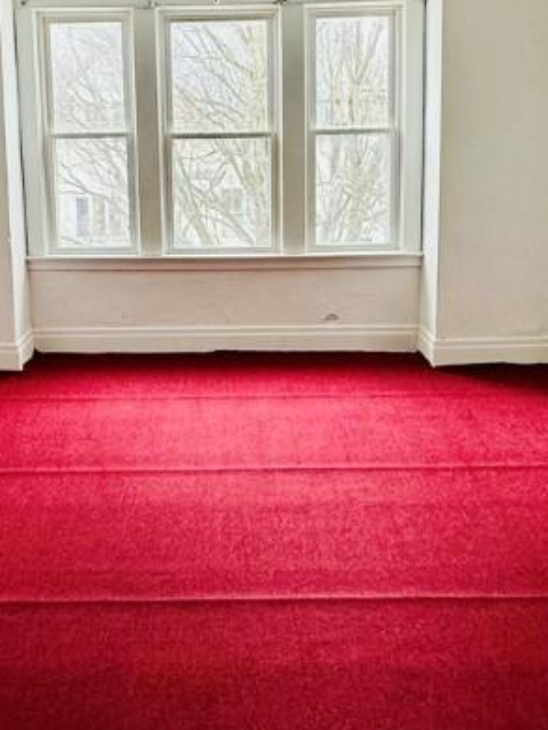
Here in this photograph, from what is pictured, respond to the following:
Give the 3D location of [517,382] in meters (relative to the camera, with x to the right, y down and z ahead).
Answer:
(1.30, 0.06, 4.10)

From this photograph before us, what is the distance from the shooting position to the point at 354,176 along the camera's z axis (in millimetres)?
4295

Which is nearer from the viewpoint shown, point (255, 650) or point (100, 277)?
point (255, 650)

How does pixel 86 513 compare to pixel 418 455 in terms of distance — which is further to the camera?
pixel 418 455

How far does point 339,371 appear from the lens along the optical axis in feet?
13.9

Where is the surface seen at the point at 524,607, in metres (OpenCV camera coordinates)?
(0.73, 0.69, 2.39)

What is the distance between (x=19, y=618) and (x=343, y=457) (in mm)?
1511

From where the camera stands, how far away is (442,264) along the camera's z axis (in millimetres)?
4161

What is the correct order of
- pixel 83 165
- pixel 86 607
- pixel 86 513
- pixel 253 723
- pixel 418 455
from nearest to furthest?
pixel 253 723, pixel 86 607, pixel 86 513, pixel 418 455, pixel 83 165

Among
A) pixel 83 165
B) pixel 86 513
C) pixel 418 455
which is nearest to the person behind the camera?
pixel 86 513

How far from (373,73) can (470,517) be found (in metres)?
2.62

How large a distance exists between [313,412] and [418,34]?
228 centimetres

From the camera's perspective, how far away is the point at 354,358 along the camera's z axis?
4.45m

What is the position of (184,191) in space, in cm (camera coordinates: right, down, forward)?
(-56, -108, 425)

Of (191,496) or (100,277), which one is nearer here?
(191,496)

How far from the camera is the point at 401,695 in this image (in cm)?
204

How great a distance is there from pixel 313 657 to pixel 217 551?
21.4 inches

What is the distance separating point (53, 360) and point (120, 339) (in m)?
0.43

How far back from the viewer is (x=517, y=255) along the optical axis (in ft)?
13.7

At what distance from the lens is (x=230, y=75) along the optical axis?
404 cm

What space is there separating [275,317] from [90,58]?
6.46ft

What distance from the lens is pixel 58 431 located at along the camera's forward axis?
3.42 meters

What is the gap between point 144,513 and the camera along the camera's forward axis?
109 inches
